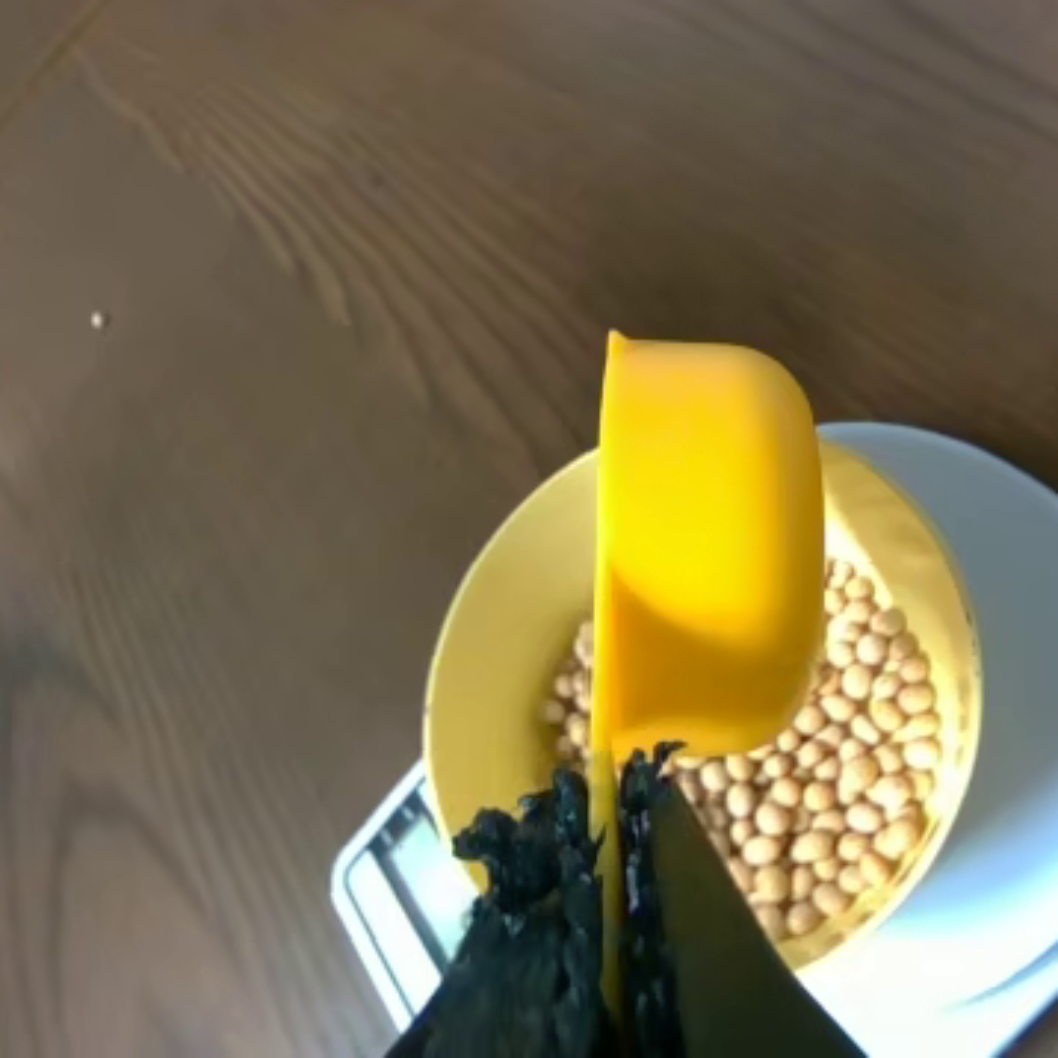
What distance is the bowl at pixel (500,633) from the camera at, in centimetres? About 23.4 cm.
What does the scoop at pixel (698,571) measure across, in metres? About 0.031 m.
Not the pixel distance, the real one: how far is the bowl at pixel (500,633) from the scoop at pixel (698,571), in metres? About 0.113 m.
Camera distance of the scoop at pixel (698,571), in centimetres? About 12.9 cm.
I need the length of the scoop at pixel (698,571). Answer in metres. About 0.061 m.
